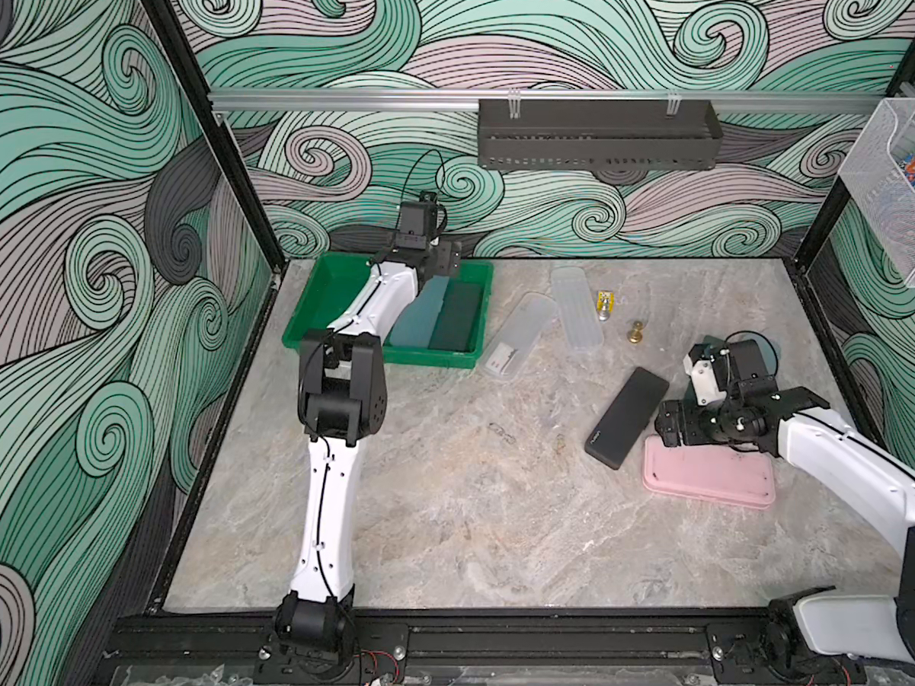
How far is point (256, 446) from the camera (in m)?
0.955
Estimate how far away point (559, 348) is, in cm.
108.5
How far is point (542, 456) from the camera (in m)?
0.942
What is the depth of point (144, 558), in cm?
83.7
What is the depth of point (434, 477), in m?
0.924
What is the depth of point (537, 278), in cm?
121.3
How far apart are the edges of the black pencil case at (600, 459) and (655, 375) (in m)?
0.192
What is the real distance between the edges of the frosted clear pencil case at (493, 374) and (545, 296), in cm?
21.0
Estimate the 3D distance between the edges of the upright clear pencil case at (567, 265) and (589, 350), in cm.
20.7
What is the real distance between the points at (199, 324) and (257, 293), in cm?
22.4
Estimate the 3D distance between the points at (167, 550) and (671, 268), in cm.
108.2
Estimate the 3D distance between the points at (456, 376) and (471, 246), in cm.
33.1
